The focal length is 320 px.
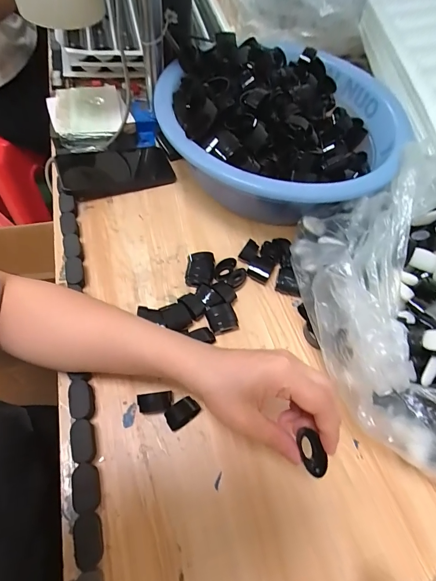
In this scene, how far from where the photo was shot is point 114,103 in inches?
21.91

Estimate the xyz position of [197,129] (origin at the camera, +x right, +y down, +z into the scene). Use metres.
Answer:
(-0.025, -0.190, 0.375)

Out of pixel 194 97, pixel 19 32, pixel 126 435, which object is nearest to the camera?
pixel 126 435

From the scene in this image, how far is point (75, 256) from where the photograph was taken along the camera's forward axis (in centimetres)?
39.0

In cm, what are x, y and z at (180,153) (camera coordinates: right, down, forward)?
(-4.2, -15.7, 36.4)

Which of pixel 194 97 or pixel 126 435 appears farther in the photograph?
pixel 194 97

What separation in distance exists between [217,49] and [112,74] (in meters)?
0.256

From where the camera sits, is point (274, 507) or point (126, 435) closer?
point (274, 507)

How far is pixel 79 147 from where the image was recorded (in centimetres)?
48.2

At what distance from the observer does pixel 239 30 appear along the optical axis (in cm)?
77.3

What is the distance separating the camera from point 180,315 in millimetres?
374

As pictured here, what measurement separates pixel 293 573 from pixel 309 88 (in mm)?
585

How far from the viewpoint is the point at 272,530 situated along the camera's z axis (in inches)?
10.70

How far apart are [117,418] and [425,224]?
419 millimetres

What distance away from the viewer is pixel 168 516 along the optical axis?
280 millimetres

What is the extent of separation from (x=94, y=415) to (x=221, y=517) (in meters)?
0.150

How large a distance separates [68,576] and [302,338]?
0.310 metres

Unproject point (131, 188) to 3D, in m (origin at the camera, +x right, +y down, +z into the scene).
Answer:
(-0.130, -0.153, 0.480)

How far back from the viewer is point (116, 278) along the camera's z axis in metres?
0.395

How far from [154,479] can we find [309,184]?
34.3 centimetres

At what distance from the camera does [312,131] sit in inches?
16.12

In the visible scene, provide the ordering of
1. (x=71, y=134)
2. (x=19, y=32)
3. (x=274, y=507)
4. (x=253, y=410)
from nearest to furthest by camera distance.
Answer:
(x=253, y=410), (x=274, y=507), (x=71, y=134), (x=19, y=32)

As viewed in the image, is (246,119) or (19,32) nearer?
(246,119)
